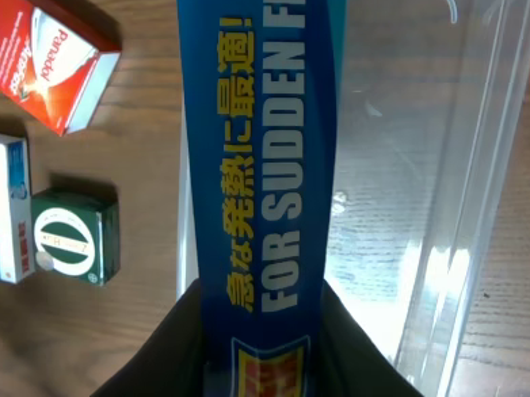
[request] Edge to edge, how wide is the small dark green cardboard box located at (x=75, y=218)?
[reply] 2.6 in
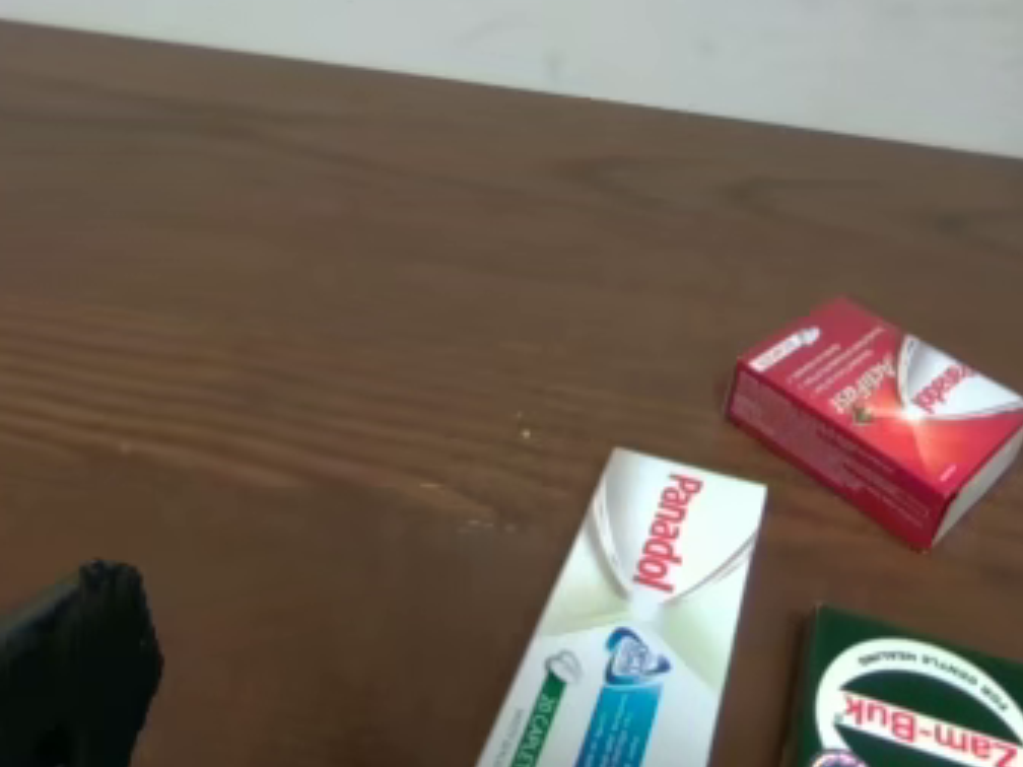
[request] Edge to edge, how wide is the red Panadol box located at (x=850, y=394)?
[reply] 3.5 in
